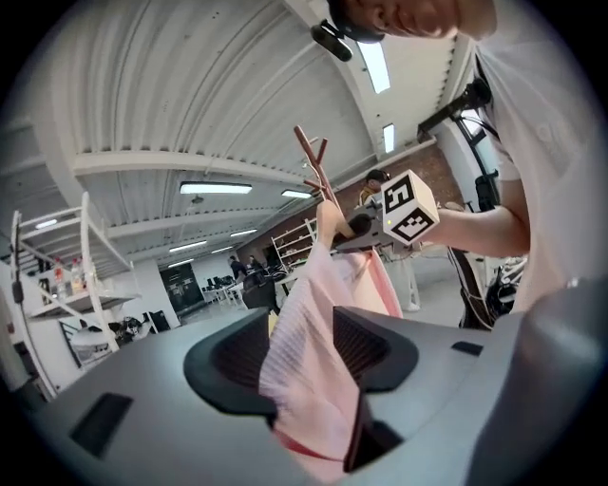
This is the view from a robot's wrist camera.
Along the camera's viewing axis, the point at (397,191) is 7 in out.
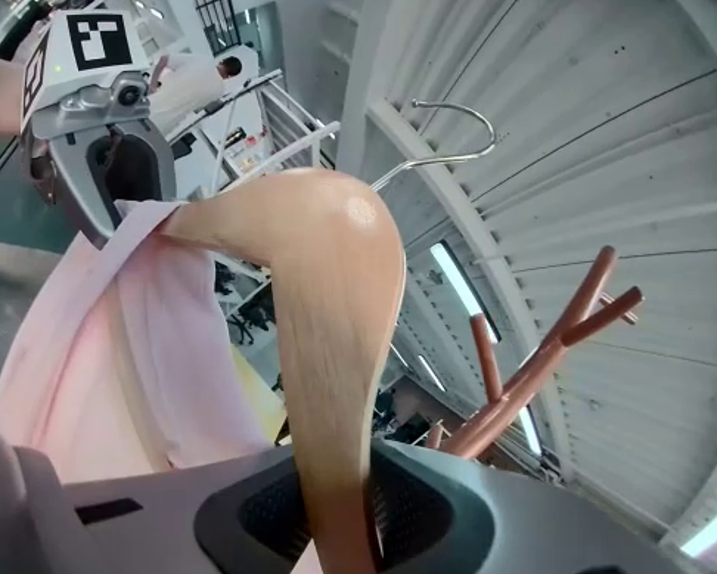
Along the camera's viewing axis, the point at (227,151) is 39 in out.
